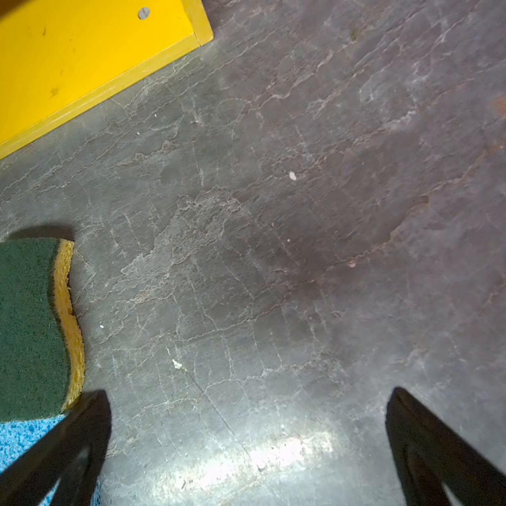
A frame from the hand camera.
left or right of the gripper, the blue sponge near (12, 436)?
Left.
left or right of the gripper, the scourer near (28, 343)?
Left.
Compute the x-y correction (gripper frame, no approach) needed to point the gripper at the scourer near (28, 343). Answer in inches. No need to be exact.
Left by 5 in and down by 2 in.
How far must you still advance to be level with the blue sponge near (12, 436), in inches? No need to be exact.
About 2 in.
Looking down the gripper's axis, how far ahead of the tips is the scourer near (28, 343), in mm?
About 79 mm.
